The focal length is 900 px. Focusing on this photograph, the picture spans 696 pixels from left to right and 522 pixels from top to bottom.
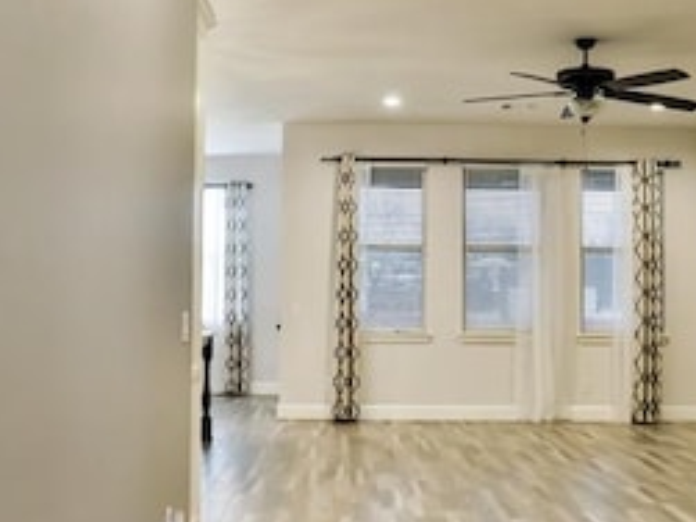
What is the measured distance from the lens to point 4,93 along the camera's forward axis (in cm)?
158

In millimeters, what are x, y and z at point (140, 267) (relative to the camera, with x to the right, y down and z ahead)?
(-591, 21, 2597)

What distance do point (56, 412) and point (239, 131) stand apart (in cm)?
725

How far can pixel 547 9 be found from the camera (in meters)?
4.96

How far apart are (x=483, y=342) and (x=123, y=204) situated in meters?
6.11

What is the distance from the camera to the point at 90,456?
2.10m

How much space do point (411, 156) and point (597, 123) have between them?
5.65 ft

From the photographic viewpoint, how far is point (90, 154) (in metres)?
2.10

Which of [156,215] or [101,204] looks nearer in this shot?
[101,204]

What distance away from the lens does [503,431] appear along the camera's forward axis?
24.6ft

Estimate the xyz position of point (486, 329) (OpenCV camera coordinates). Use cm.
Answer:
(127, 62, 818)

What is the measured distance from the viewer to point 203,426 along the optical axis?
714 cm

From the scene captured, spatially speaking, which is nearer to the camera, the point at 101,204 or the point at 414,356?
the point at 101,204

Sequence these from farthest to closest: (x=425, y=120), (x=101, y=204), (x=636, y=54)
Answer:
(x=425, y=120) → (x=636, y=54) → (x=101, y=204)

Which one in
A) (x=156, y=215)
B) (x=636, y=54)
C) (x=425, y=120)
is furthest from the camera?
(x=425, y=120)

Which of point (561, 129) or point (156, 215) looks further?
point (561, 129)

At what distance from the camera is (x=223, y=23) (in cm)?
529

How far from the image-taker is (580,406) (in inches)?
320

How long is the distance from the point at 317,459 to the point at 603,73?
3127mm

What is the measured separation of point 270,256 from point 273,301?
52 cm

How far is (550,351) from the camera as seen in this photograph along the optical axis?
8.03 m

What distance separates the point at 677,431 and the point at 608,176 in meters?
2.38

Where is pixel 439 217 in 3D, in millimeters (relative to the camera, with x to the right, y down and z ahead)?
(839, -387, 8194)
